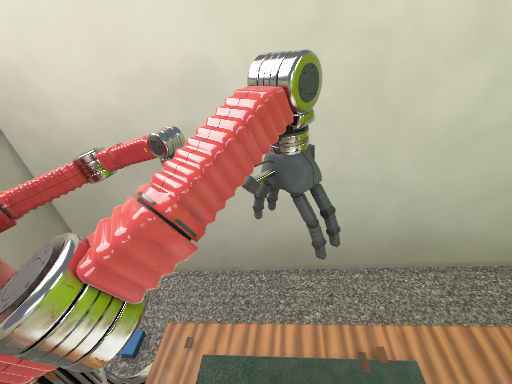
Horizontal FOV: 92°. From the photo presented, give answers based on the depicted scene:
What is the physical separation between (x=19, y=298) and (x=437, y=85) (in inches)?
56.73

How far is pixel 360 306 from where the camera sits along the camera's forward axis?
1522 mm

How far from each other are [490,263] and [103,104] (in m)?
2.534

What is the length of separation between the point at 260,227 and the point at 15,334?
1.469 meters

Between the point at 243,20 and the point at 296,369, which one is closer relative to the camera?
the point at 296,369

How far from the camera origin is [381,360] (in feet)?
2.113

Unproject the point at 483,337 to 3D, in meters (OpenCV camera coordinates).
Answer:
(0.618, 0.395, 0.669)

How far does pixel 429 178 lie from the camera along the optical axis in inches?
52.49

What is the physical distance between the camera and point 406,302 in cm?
150.7

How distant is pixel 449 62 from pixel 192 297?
1.927 metres

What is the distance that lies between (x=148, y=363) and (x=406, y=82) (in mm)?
1963

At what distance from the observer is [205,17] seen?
1020 mm

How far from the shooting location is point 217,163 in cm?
23.5

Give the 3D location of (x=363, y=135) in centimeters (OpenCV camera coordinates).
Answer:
(53.9, -28.3, 123.5)

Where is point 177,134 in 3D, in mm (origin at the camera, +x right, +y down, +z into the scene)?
(-203, -149, 638)

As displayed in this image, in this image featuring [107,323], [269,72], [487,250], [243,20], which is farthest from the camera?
[487,250]

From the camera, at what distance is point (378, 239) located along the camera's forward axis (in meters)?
1.595

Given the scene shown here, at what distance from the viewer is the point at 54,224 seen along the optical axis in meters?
1.711

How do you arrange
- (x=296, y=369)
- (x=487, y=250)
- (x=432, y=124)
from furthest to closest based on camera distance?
1. (x=487, y=250)
2. (x=432, y=124)
3. (x=296, y=369)

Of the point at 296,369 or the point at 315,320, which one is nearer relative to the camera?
the point at 296,369

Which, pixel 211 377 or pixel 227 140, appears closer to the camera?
pixel 227 140

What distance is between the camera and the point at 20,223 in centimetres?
149.7

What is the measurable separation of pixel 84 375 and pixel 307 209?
851 mm
